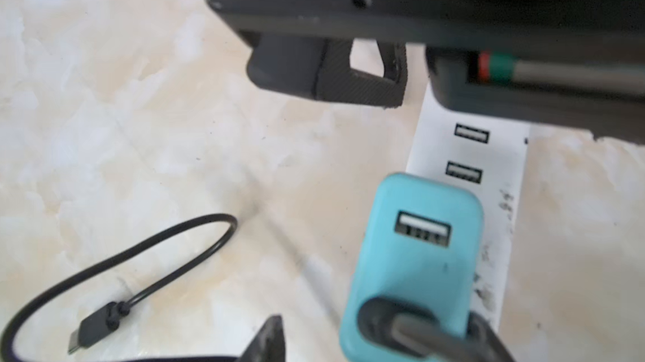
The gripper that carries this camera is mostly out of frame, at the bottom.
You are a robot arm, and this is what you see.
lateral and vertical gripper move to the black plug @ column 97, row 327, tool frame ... 10.8 centimeters left, then 4.4 centimeters down.
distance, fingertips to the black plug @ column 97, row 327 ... 12.2 centimeters.
